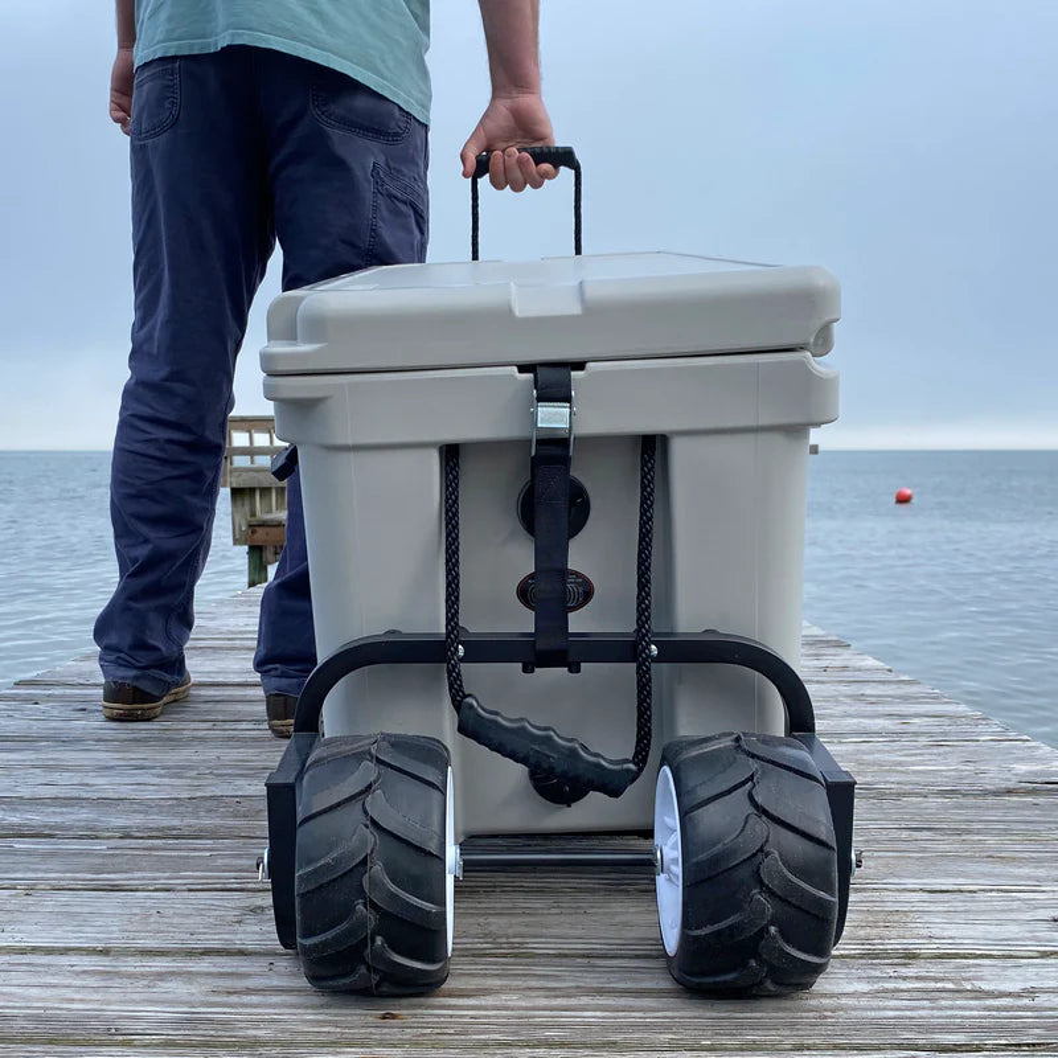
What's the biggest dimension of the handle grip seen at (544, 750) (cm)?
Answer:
13.7 cm.
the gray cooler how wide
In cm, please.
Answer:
43.8 cm.
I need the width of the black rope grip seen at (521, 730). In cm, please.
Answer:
15.1 cm.
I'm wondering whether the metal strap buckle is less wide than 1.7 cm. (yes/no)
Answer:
No.
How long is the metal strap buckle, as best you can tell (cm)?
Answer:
5.1 cm.
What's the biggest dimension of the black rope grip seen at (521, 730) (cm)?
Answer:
27.7 cm.
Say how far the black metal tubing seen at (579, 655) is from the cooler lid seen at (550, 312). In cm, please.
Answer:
25.8 cm.
